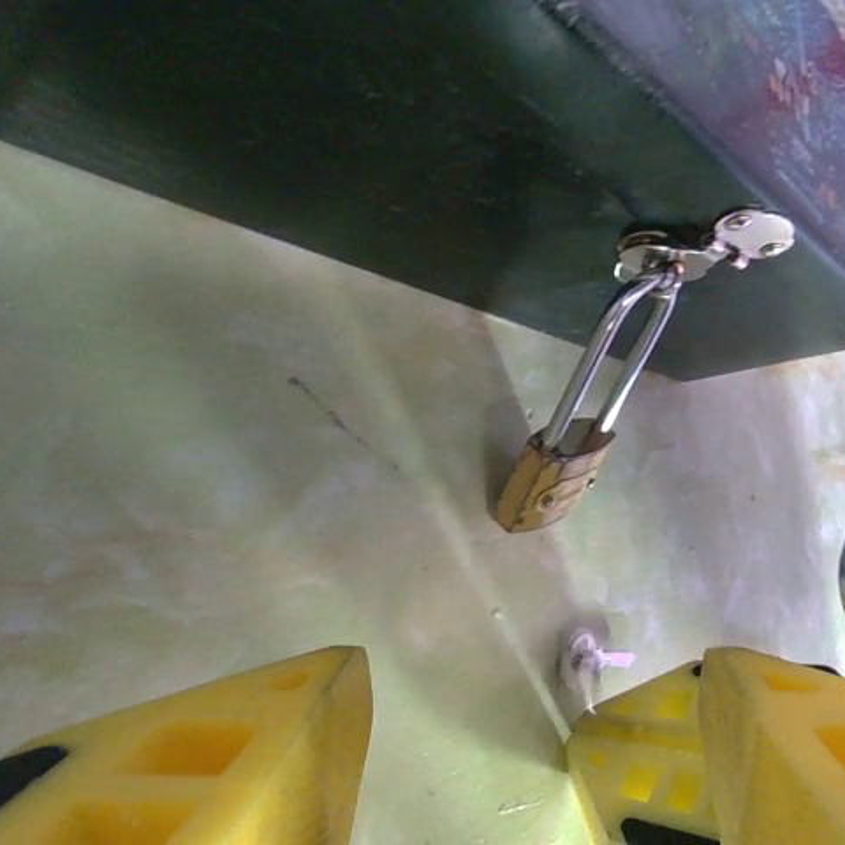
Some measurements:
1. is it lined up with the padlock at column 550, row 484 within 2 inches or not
Yes
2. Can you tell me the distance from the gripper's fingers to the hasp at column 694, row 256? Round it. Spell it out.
Three inches
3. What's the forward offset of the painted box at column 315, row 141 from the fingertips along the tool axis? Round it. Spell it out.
Two inches
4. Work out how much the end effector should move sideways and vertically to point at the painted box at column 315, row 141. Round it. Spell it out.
Left by one inch and up by two inches
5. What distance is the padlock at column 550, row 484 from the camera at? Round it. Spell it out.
Seven inches
